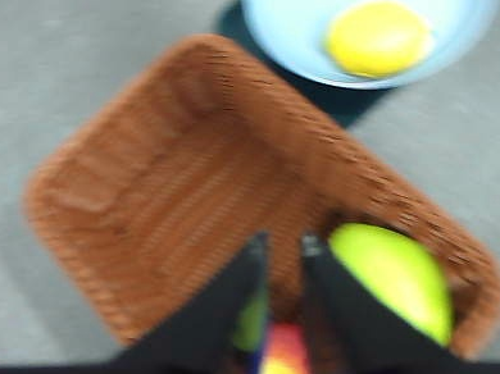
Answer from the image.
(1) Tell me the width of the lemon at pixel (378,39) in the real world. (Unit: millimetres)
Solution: 73 millimetres wide.
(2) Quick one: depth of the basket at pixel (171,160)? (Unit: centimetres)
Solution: The depth is 47 centimetres.
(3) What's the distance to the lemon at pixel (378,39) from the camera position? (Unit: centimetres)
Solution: Maybe 42 centimetres.
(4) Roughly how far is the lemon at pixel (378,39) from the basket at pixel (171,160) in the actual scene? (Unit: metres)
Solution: Just about 0.19 metres.
